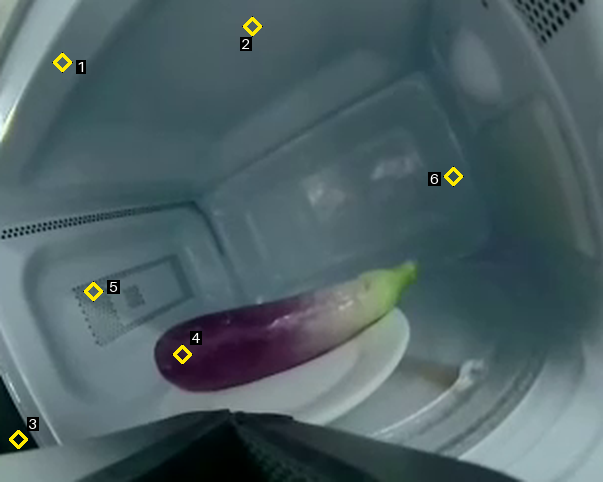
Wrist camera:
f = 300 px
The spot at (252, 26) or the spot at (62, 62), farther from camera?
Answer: the spot at (252, 26)
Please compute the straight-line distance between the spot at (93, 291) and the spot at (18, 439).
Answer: 0.129m
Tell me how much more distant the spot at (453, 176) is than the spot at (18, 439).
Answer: 0.159m
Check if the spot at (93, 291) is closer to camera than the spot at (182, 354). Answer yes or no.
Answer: no
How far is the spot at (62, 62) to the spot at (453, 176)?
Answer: 0.288m
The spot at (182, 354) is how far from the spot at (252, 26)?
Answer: 0.171m
